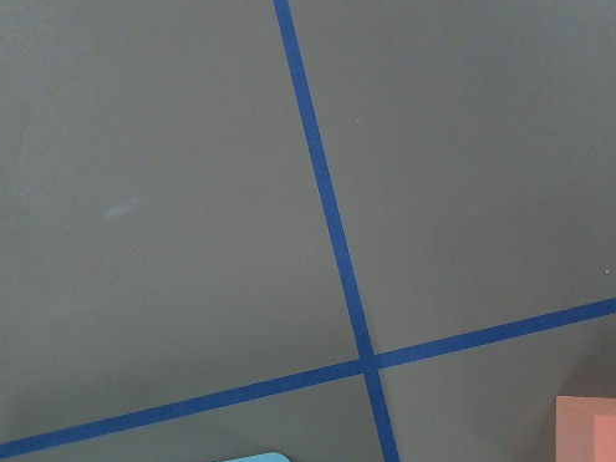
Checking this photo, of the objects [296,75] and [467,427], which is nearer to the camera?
[467,427]

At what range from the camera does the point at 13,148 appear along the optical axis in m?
0.415

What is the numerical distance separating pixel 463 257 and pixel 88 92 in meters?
0.286

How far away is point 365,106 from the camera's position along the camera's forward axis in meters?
0.403

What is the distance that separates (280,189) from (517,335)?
18.8 centimetres

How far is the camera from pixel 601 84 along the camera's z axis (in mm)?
395

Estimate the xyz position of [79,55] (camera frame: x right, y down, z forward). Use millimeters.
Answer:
(-163, -125, 419)

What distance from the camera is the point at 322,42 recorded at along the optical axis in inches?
16.11

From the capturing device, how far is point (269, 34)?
0.412 metres

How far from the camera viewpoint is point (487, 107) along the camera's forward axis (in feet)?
1.307

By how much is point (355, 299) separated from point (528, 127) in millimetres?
167

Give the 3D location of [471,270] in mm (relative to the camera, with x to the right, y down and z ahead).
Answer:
(110, 27, 389)

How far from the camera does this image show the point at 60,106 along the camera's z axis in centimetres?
41.6

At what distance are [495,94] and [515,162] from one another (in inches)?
1.95

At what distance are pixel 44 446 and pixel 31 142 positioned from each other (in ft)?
0.694

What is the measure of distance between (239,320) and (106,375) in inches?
3.89

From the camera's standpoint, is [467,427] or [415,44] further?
[415,44]

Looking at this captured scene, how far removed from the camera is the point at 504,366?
0.381m

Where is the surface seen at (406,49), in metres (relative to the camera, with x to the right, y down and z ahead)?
(0.069, -0.127, 0.405)

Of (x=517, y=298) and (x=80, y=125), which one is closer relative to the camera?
(x=517, y=298)

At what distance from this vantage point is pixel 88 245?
405 mm
